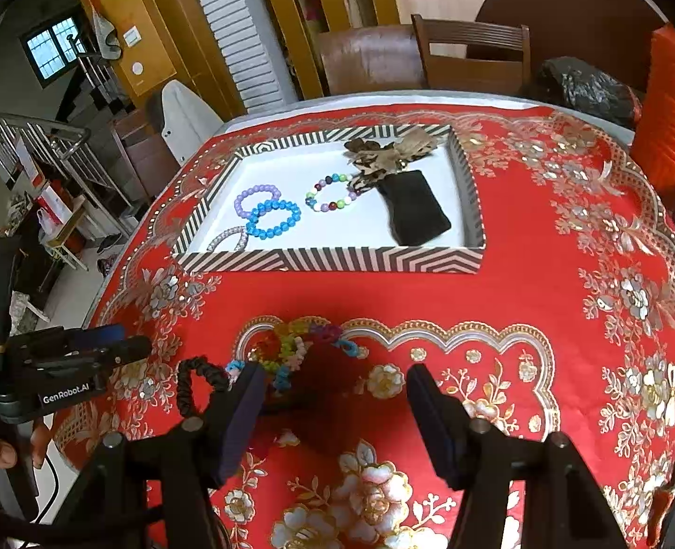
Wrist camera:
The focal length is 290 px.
how far is it pixel (472,415) to pixel (461,212)
I need it in m. 0.204
Pixel (242,117) is how far from the camera? I need it in m. 0.643
How far does pixel (170,291) sit from pixel (112,239)? I need it in m. 2.566
If you measured straight from pixel (136,208) to pixel (242,117) with a ruler, what would you get? I need it in m. 1.865
Need the camera-distance difference: pixel (112,239) minus pixel (472,415). I need it in m. 1.872
Which one is farther, camera-wise: pixel (461,212) or pixel (136,208)? pixel (136,208)
Where along the depth axis is pixel (170,291), counting from the camera? I need it in m. 0.315
depth from camera for pixel (276,187)
I need it in m. 0.370
